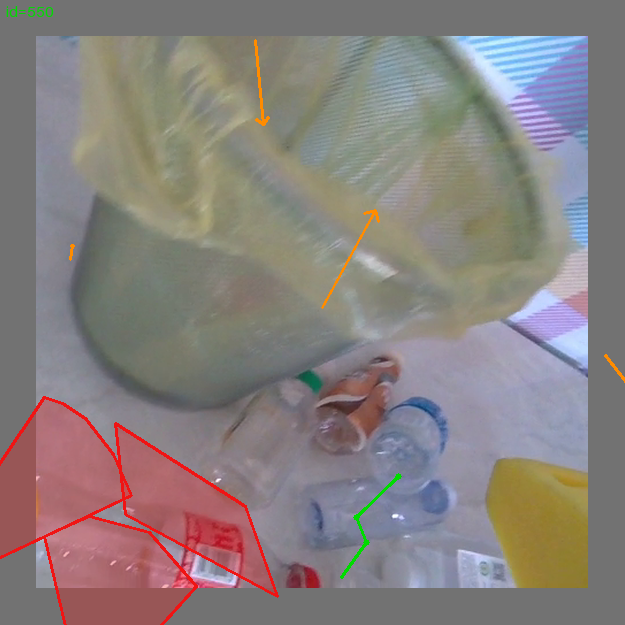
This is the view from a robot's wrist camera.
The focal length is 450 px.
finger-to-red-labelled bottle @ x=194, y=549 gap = 0.242 meters
